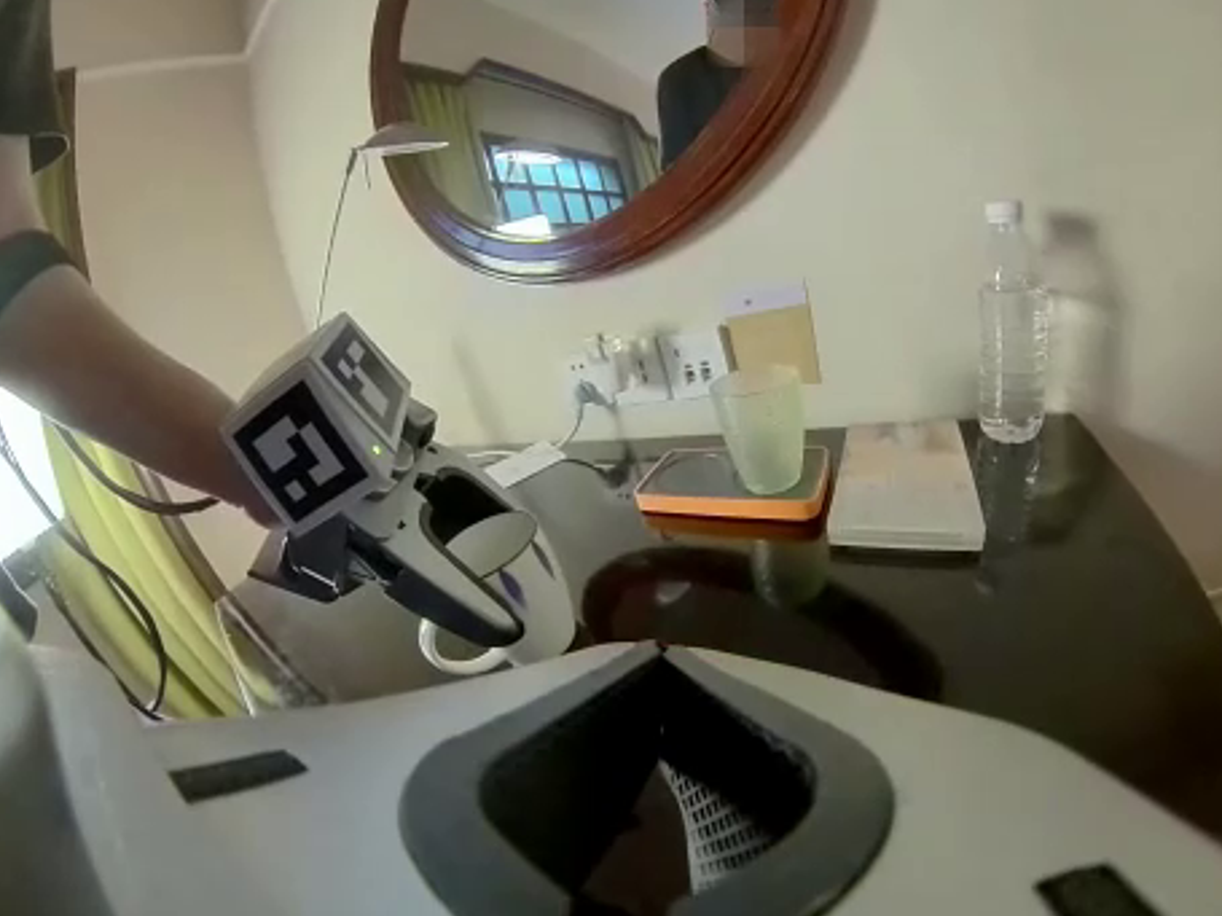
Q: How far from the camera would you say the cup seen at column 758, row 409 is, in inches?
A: Roughly 12.2 inches
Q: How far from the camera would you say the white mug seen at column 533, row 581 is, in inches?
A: Roughly 9.2 inches
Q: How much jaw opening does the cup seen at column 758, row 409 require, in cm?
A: Roughly 6.7 centimetres
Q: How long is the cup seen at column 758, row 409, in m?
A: Roughly 0.116 metres
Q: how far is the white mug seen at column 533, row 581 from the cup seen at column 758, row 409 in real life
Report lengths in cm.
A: Roughly 20.5 centimetres
